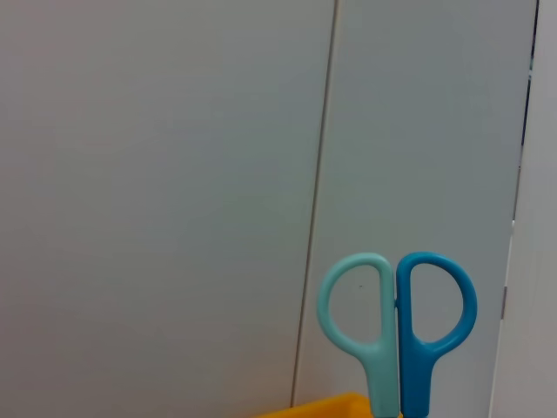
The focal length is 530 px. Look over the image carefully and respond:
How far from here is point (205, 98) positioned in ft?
1.15

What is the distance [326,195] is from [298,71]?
104 mm

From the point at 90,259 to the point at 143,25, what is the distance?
0.14m

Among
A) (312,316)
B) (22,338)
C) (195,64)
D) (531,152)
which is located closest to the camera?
(22,338)

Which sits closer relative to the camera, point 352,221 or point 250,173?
point 250,173

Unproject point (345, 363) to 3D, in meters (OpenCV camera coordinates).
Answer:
(0.066, 0.139, 0.483)

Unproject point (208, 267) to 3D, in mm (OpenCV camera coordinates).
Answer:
(-44, 39, 365)

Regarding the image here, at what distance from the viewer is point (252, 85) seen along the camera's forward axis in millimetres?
377

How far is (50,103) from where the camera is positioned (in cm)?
28.3

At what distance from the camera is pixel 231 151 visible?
0.37 m

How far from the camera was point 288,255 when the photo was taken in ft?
1.37

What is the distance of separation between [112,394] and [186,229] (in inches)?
4.34

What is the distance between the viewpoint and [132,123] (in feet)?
1.04

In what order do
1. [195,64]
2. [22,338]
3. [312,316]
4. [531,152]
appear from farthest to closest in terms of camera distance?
1. [531,152]
2. [312,316]
3. [195,64]
4. [22,338]

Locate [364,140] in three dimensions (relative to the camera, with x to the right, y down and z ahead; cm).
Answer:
(8.1, -6.3, 47.2)

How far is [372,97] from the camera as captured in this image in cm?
47.3

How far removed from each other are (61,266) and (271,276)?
0.536 ft

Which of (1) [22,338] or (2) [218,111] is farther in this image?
(2) [218,111]

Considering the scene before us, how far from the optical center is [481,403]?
0.71m

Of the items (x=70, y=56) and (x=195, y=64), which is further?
(x=195, y=64)

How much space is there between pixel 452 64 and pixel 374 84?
0.455 ft

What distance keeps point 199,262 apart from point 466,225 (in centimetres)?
37.9

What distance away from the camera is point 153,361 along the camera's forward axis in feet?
1.12
